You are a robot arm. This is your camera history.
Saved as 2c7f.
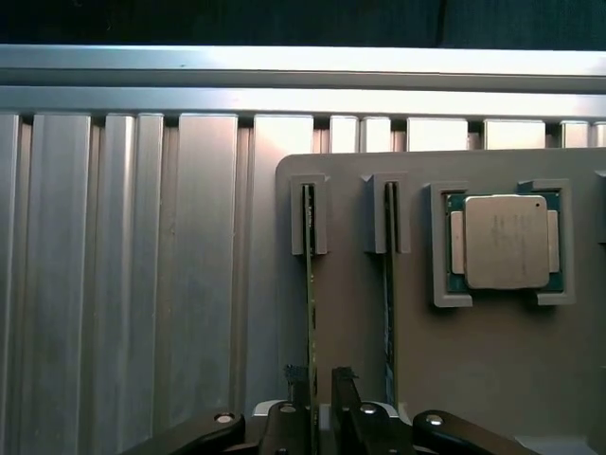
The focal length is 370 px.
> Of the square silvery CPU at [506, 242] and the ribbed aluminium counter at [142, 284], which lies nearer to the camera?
square silvery CPU
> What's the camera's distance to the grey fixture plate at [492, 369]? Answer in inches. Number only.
7.1
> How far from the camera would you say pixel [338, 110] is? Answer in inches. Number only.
7.7
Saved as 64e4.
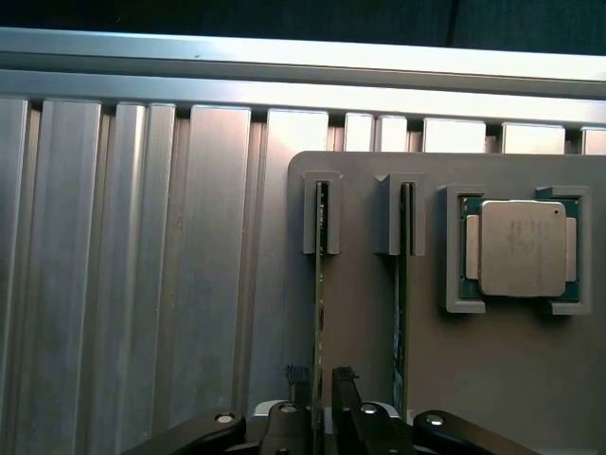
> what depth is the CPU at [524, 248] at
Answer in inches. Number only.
6.5
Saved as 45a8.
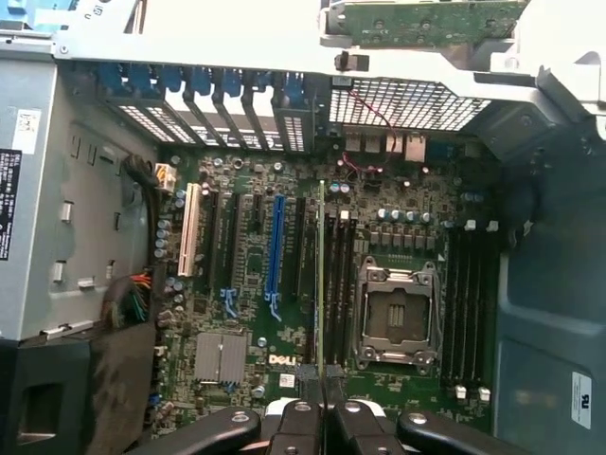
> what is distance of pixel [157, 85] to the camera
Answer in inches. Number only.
9.9
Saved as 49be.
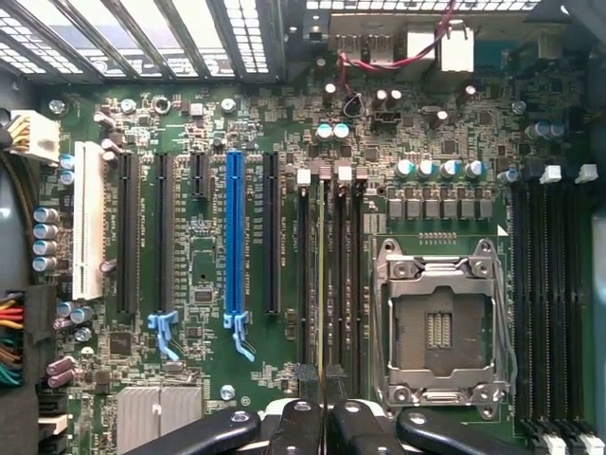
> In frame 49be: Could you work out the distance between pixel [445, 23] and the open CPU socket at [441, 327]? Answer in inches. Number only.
6.4
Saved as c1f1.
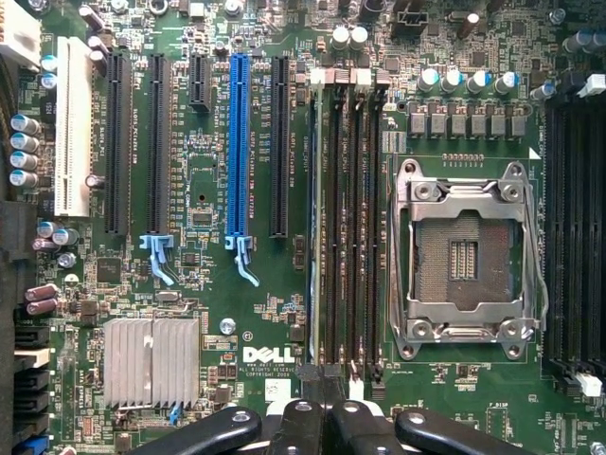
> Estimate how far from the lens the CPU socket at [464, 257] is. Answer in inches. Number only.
7.5
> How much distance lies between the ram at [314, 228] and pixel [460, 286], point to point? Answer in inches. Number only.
3.2
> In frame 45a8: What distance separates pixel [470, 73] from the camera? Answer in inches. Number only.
8.7
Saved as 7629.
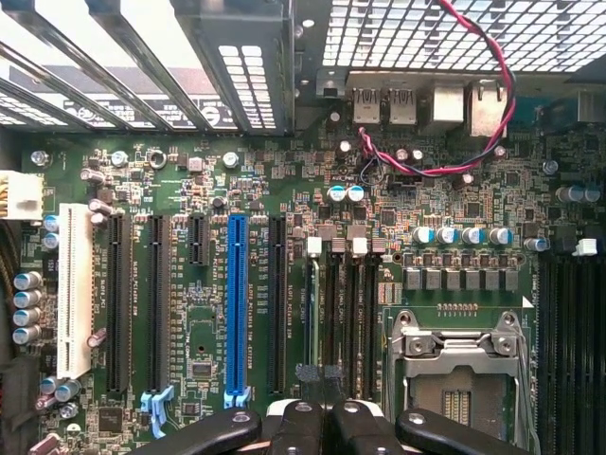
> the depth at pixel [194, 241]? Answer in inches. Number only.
7.4
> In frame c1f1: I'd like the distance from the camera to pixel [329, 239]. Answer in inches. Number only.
7.5
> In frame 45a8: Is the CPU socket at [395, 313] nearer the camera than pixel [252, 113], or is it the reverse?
pixel [252, 113]
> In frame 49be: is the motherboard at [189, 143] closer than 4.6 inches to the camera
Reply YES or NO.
NO
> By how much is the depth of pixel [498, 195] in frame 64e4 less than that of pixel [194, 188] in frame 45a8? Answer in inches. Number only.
6.4
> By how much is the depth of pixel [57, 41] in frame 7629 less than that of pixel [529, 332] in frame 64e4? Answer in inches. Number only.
2.9
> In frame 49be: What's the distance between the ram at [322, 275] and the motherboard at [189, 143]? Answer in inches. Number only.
4.3
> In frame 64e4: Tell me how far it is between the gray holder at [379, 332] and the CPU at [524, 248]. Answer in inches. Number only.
3.0
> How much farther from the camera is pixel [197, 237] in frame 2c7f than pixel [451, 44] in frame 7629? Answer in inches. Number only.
2.1
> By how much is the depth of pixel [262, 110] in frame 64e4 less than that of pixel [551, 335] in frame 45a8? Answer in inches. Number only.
2.7
